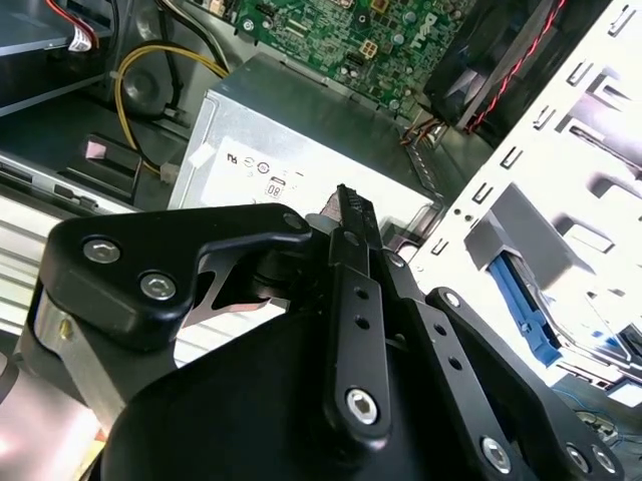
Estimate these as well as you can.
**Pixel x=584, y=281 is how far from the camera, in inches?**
10.3

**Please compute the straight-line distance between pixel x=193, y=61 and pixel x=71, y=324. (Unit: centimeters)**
30.7

